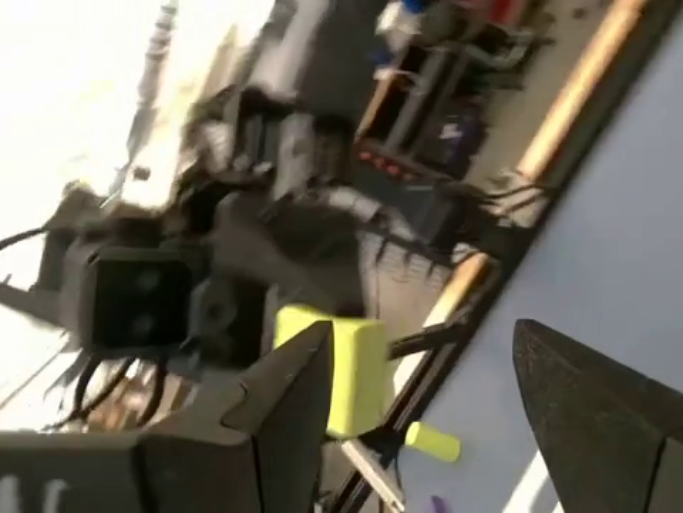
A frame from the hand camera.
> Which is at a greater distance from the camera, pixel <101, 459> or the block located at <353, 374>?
The block located at <353, 374>
